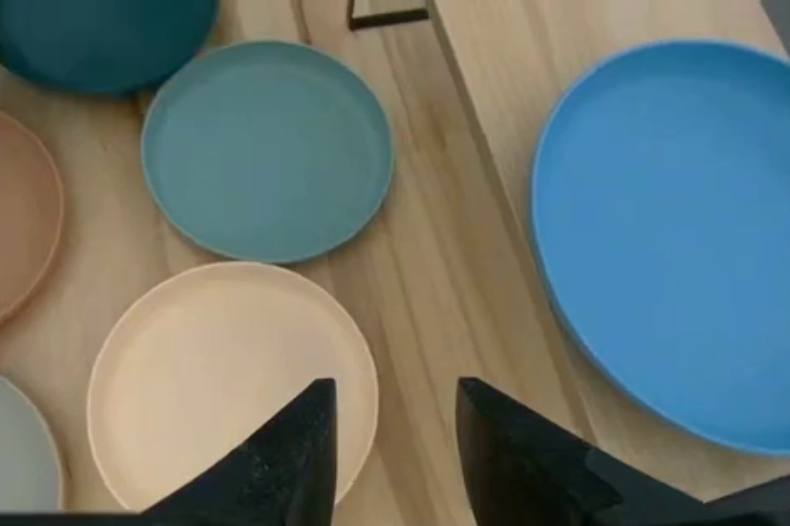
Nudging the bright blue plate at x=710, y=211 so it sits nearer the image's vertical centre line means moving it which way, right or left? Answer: Left
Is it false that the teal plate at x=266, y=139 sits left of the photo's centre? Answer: No
